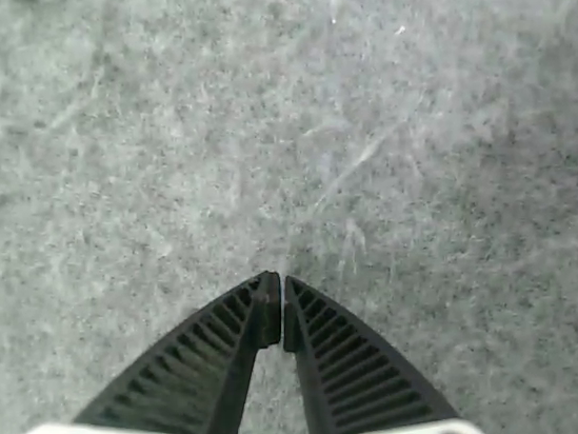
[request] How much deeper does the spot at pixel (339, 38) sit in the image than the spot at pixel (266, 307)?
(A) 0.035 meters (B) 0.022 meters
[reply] B
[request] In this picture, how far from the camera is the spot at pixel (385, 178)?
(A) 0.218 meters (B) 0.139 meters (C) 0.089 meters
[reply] B
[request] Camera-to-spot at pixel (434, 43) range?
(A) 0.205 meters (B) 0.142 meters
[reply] B
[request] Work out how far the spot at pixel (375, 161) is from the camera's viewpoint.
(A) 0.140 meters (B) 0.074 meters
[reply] A
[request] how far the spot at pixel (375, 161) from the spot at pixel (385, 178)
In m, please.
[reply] 0.006 meters
